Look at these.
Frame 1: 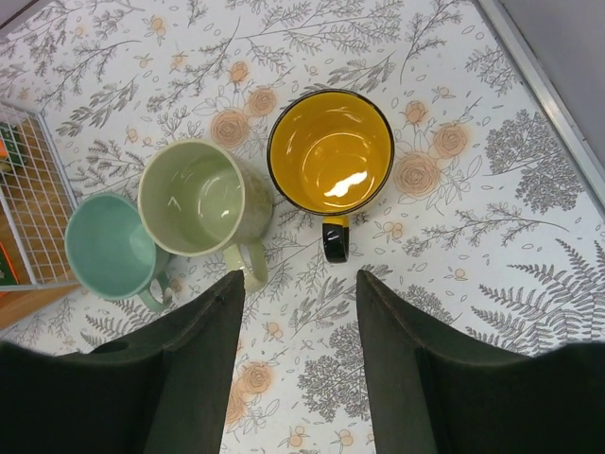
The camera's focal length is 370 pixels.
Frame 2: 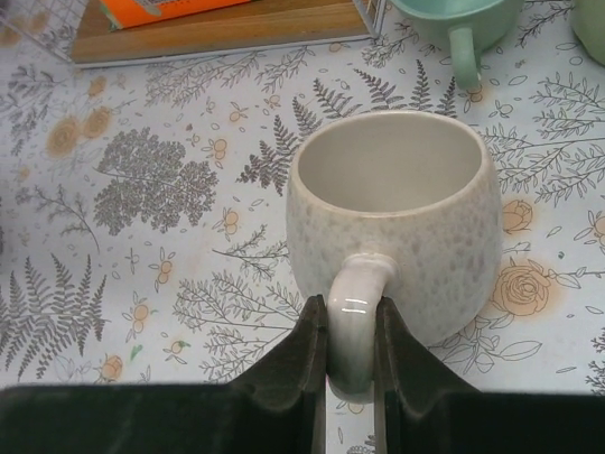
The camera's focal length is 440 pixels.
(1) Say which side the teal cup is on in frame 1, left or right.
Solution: Left.
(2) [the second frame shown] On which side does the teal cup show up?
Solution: Right.
